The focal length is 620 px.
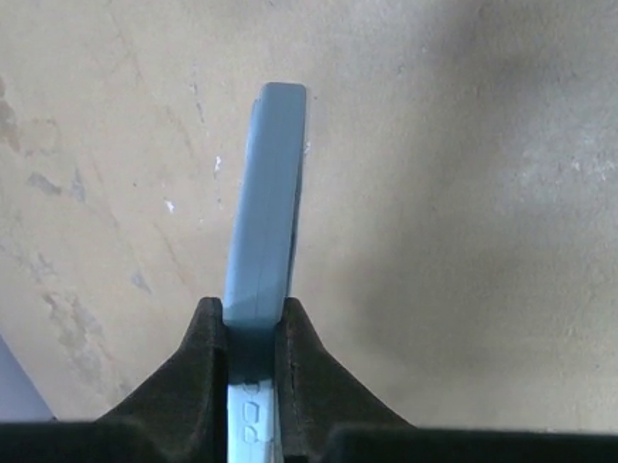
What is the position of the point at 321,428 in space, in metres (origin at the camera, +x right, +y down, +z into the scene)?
(0.001, 0.024, 0.074)

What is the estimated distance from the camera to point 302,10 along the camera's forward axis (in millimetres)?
221

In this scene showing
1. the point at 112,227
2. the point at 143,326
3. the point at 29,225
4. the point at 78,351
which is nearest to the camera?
the point at 112,227

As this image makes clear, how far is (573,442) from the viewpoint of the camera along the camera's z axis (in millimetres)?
35

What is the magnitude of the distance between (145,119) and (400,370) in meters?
0.173

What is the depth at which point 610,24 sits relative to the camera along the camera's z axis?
0.170 metres

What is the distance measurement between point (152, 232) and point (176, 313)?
61mm

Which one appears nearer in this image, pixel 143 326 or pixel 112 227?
pixel 112 227

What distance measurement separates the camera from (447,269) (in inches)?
9.58

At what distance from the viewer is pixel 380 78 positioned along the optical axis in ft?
0.713

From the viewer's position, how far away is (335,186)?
25.4 centimetres

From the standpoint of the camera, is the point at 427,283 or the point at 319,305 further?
the point at 319,305

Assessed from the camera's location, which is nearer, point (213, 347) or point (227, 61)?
point (213, 347)

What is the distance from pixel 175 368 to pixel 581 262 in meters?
0.160

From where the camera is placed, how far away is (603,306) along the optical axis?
0.702 ft

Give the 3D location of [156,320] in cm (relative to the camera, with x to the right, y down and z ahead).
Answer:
(-10.3, 6.0, 40.6)

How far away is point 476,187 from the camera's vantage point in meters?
0.218

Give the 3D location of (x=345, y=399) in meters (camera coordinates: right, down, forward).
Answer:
(0.005, 0.023, 0.085)

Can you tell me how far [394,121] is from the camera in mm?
223

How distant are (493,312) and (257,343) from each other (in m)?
0.153

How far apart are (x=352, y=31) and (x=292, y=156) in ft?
0.315

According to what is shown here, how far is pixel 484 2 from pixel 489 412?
171mm

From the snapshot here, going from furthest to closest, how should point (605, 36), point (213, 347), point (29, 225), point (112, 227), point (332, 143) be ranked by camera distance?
point (29, 225) > point (112, 227) > point (332, 143) > point (605, 36) > point (213, 347)
